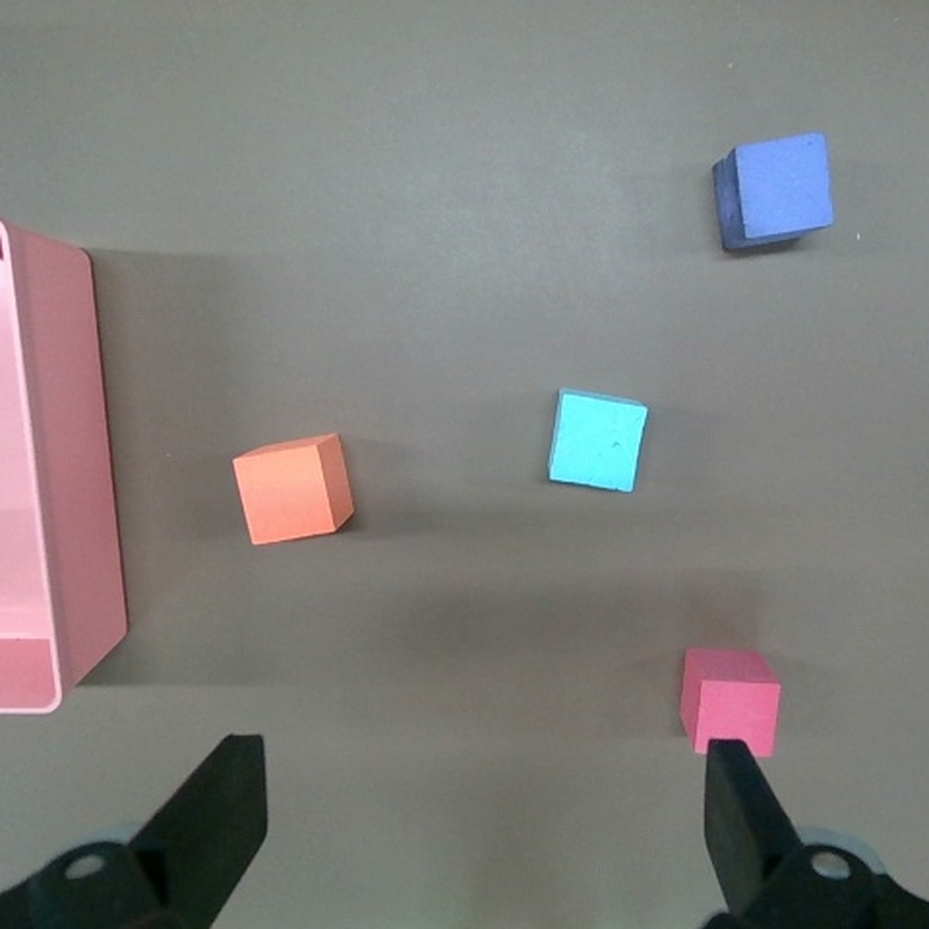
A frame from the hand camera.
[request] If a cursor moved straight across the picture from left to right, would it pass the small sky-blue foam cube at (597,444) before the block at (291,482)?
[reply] No
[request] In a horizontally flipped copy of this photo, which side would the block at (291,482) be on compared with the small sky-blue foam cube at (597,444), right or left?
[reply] Right
